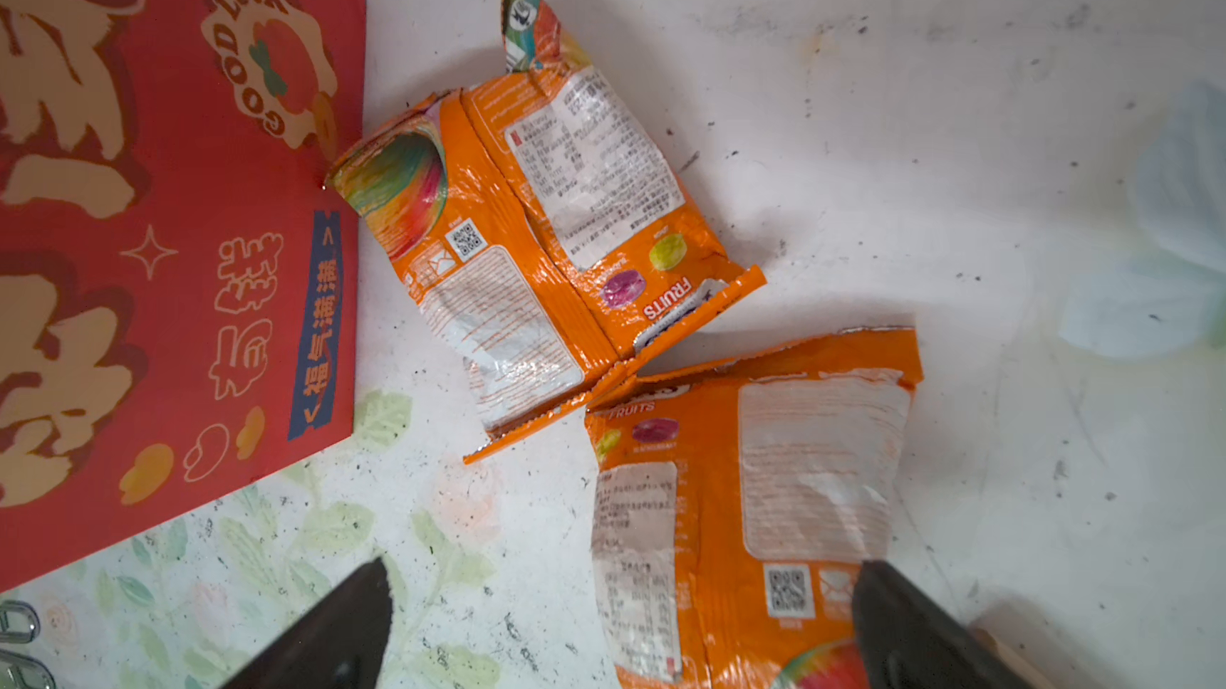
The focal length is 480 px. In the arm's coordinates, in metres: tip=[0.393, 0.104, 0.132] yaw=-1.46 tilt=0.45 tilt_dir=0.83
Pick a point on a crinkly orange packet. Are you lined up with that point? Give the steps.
Crinkly orange packet: pixel (523, 203)
Going straight down, the gripper lands at: (680, 446)
Gap right in the picture ≈ -0.064 m
Gap up in the picture ≈ 0.079 m
Picture right, in the arm's axes = (cos(yaw), sin(yaw)) = (cos(-1.46), sin(-1.46)) = (0.111, -0.994)
Picture up, in the arm's axes = (-sin(yaw), cos(yaw)) = (0.994, 0.111)
Move = gap right * picture right + gap up * picture up = -0.064 * (0.111, -0.994) + 0.079 * (0.994, 0.111) = (0.071, 0.072) m
New position = tip + move = (0.393, 0.104) + (0.071, 0.072) = (0.464, 0.176) m
Distance to move = sqrt(0.071^2 + 0.072^2) = 0.101 m
Lined up (within 0.02 m)? 0.101 >= 0.02, so no
